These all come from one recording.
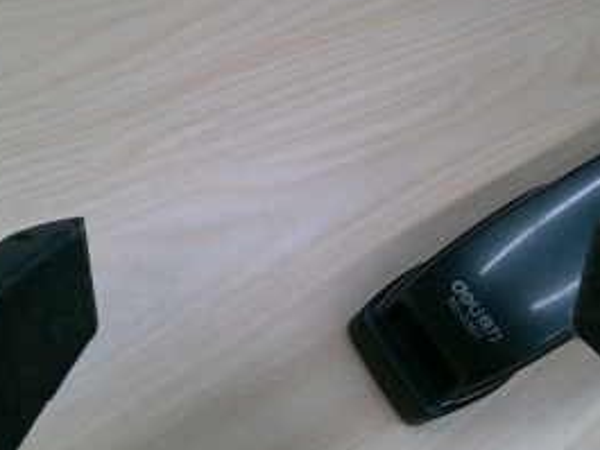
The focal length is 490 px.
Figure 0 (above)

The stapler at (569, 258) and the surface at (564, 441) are 7.4 centimeters apart.
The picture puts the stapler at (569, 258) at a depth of 16.4 centimeters.
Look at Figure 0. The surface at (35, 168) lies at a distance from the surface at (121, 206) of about 3.9 centimeters.
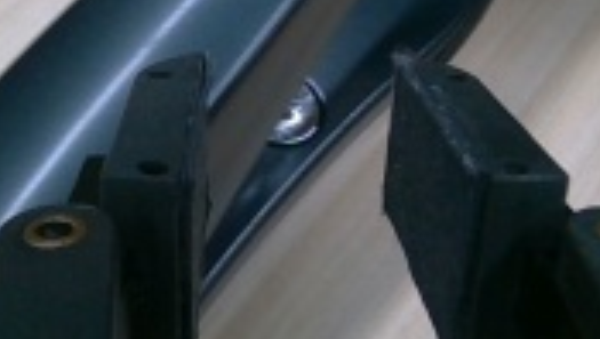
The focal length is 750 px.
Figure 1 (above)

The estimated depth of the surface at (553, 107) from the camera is 21.7 centimeters.
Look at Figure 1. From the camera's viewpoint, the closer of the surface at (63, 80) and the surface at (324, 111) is the surface at (63, 80).
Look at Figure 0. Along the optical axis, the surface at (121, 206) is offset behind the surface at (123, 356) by 2.8 centimeters.
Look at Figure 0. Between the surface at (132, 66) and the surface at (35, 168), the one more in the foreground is the surface at (35, 168).
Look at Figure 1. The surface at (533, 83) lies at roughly 22.0 centimeters from the camera.
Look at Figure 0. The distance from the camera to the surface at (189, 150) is 21.6 centimeters.
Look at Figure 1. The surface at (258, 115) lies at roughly 12.6 centimeters from the camera.
